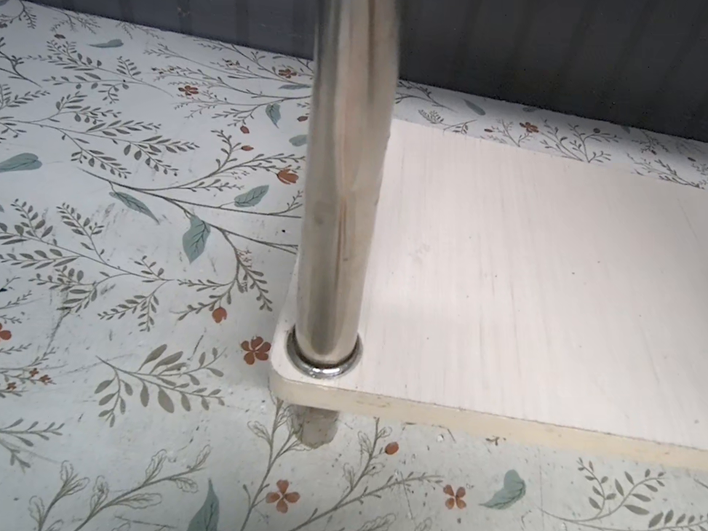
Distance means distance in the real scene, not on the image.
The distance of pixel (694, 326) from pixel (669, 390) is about 5.1 cm.
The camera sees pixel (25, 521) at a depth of 20.5 cm.
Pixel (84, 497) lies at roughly 21.4 cm from the camera.
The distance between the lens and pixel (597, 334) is 22.5 cm.
